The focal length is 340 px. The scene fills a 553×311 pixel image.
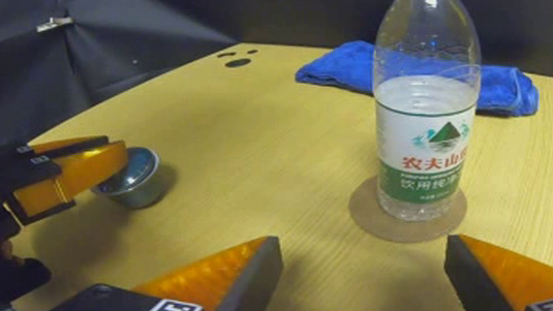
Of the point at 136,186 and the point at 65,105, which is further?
the point at 65,105

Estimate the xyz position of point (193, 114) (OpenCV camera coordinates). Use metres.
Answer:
(-0.123, -0.068, 0.490)

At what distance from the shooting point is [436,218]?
0.780 feet

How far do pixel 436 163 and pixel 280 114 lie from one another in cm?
27.1

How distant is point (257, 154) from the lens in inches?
14.47

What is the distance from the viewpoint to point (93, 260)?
271 millimetres

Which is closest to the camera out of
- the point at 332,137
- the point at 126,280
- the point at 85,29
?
the point at 126,280

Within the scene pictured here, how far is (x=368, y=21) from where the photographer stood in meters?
0.533

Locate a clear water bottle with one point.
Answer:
(426, 97)

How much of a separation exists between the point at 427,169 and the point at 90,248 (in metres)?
0.310

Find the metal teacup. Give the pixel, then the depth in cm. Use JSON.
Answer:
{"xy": [141, 186], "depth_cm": 30.3}

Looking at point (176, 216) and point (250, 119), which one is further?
point (250, 119)

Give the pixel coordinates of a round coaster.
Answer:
(370, 226)

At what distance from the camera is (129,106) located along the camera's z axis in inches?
22.58

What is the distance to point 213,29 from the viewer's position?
0.764 m

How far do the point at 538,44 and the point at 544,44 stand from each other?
1.1cm

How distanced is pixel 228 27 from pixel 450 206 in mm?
677

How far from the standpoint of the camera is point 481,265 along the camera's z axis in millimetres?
105

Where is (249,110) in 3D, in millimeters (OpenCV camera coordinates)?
(-38, -71, 465)

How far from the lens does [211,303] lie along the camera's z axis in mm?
99
